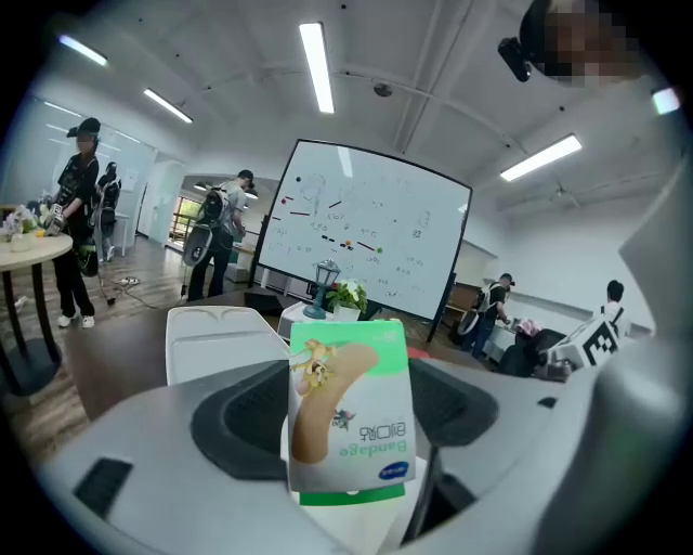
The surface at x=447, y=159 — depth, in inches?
I'd say 101.2in.
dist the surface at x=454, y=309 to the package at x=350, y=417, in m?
My estimate is 4.650m.
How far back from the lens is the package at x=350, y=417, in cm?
7.2cm, roughly.
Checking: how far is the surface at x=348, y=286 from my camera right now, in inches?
The camera is 18.6in from the surface at x=348, y=286.
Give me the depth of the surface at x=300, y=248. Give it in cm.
94.9cm, roughly.
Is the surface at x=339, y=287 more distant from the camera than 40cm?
Yes.
